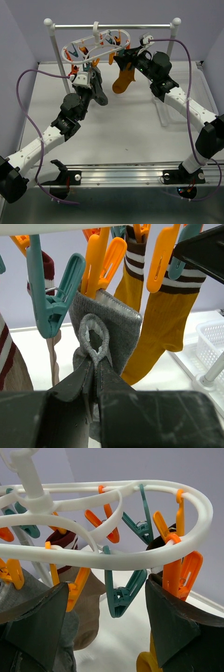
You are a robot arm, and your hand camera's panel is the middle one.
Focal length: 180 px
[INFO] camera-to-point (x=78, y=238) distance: 478 mm.
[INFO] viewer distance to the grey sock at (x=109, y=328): 140 mm.
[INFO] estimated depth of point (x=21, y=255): 468 mm.
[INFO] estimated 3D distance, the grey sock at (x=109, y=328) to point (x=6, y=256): 462 mm.
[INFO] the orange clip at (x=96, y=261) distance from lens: 122 mm.
